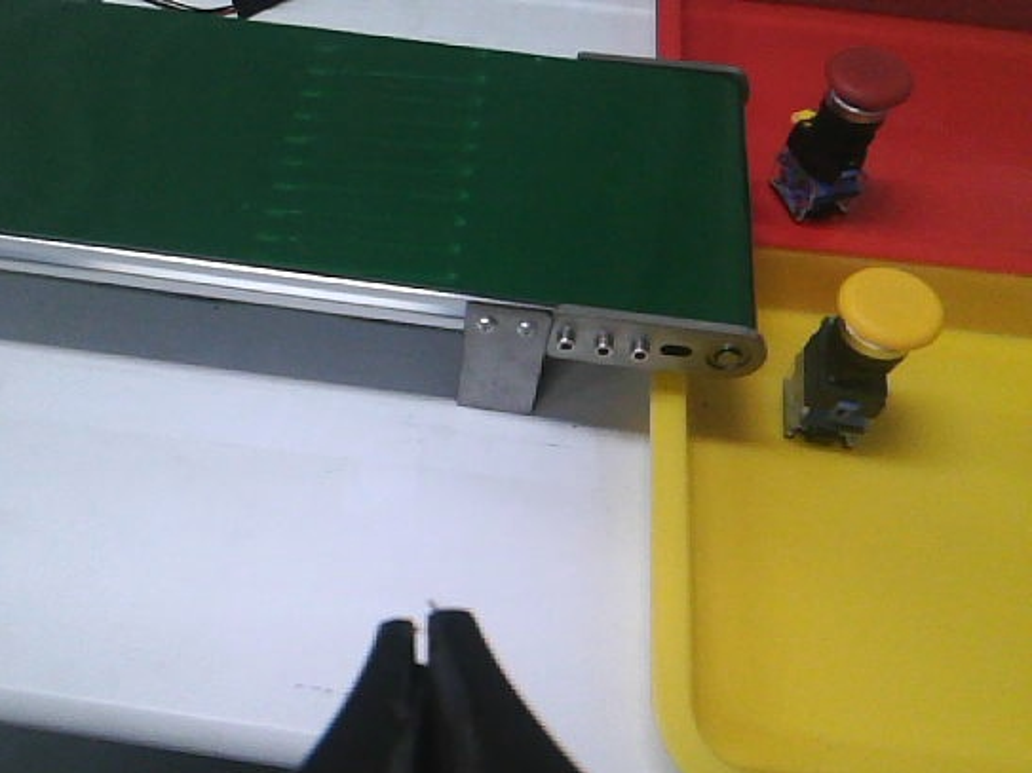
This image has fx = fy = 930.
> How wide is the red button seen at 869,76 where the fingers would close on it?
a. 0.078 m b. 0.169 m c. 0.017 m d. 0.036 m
d. 0.036 m
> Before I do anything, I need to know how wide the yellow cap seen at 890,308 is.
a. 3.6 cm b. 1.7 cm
a. 3.6 cm
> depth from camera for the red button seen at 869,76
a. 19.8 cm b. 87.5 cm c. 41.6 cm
c. 41.6 cm
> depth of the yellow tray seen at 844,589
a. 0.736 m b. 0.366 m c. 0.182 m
b. 0.366 m
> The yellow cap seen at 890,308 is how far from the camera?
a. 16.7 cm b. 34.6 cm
b. 34.6 cm
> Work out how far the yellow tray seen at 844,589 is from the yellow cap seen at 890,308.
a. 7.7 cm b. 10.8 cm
b. 10.8 cm
